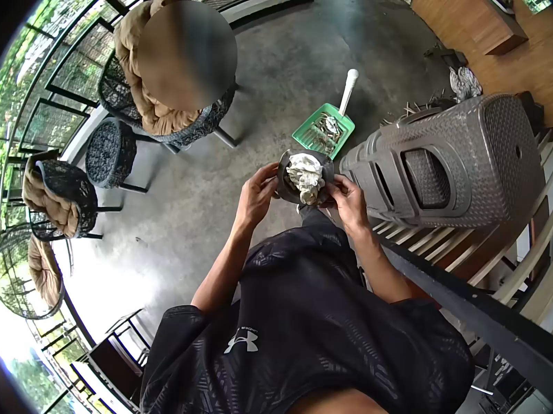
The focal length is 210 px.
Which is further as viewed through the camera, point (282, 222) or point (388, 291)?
point (282, 222)

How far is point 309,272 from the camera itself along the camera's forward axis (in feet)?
1.142

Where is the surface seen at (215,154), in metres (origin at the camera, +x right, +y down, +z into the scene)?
(-0.453, -0.385, 1.511)

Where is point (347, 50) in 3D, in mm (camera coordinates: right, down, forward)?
(501, -1189, 1219)

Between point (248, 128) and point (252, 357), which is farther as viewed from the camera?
point (248, 128)

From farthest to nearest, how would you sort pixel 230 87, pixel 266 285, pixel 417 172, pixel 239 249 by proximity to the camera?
pixel 230 87 → pixel 417 172 → pixel 239 249 → pixel 266 285

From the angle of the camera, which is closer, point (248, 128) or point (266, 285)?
point (266, 285)

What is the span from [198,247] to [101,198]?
3.725ft

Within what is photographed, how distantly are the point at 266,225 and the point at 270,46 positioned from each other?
4.562 ft

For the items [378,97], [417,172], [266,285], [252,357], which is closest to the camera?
[252,357]

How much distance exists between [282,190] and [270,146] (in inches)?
38.91

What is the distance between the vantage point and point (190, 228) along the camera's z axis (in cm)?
145.0

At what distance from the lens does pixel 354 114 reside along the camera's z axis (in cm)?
120.1

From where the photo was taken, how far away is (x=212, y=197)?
1.417m

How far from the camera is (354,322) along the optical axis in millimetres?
217

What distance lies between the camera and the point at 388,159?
0.570m

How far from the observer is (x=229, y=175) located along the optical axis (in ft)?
4.299

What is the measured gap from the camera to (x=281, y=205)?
135.1 centimetres

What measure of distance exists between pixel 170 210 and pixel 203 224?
0.322 m

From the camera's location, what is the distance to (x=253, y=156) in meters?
1.354

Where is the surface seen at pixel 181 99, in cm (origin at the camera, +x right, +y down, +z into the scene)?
(-47.1, -51.8, 87.2)

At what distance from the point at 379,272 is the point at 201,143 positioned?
141.6 centimetres

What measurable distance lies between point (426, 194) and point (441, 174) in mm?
79
